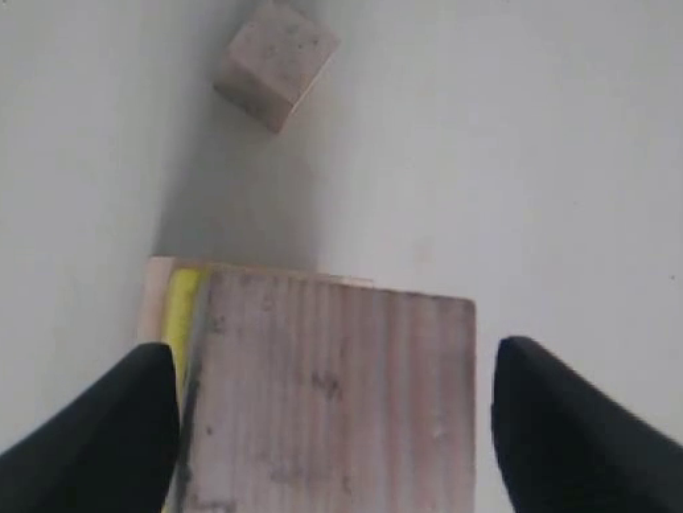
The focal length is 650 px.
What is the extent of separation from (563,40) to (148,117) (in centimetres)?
24.4

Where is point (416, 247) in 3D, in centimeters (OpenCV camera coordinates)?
(3.9, -0.5, 33.6)

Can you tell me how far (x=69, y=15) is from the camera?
0.303m

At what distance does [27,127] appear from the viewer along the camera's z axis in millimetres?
290

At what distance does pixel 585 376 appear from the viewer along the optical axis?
1.163 feet

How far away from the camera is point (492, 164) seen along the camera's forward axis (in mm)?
356

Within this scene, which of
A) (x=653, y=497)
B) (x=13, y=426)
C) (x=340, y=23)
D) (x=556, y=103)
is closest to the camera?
(x=653, y=497)

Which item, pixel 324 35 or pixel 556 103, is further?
pixel 556 103

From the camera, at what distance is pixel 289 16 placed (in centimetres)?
28.8

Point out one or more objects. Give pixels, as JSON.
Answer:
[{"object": "top cube", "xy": [330, 418]}]

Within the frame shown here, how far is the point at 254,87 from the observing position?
0.954ft

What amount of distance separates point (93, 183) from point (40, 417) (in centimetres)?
10.2

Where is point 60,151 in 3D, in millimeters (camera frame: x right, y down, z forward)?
(-128, -48, 293)

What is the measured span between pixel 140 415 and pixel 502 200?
287 millimetres

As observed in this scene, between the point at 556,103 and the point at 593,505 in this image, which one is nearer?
the point at 593,505

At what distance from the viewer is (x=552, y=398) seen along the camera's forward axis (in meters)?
0.096

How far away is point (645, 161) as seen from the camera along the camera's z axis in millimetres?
386

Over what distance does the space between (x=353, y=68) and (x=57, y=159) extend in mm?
154
